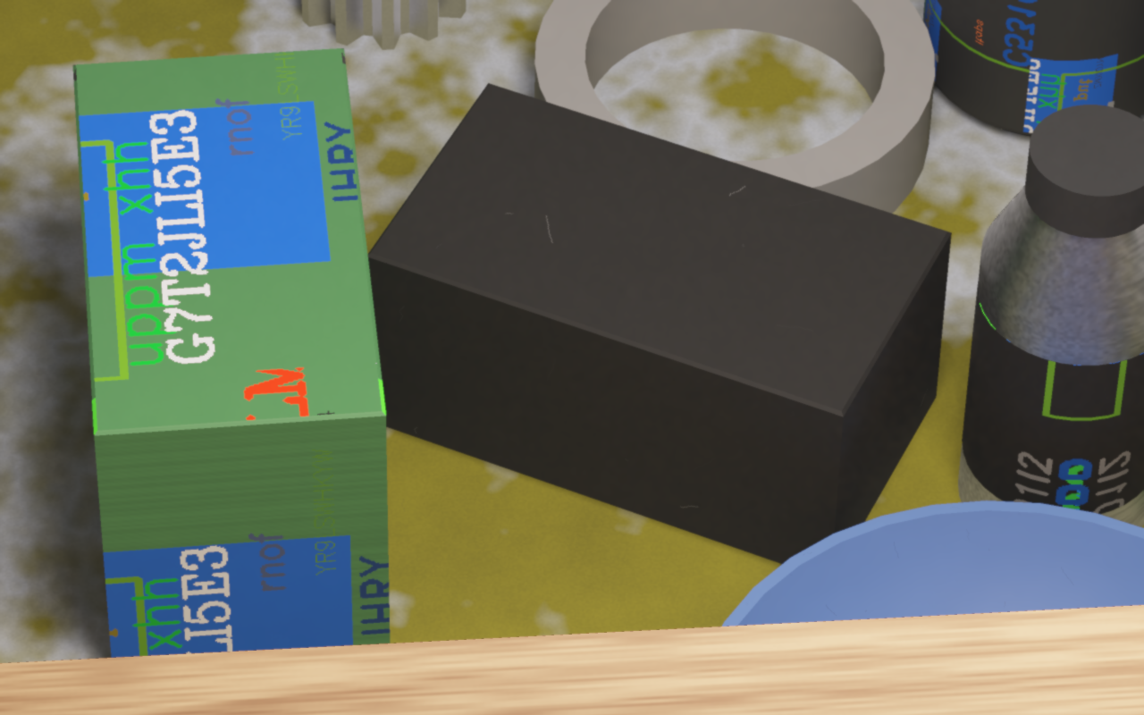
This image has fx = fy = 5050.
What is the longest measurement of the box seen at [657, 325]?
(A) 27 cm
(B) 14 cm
B

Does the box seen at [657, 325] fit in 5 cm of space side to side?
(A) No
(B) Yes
A

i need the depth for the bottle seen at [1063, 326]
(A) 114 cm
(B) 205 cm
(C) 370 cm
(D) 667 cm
A

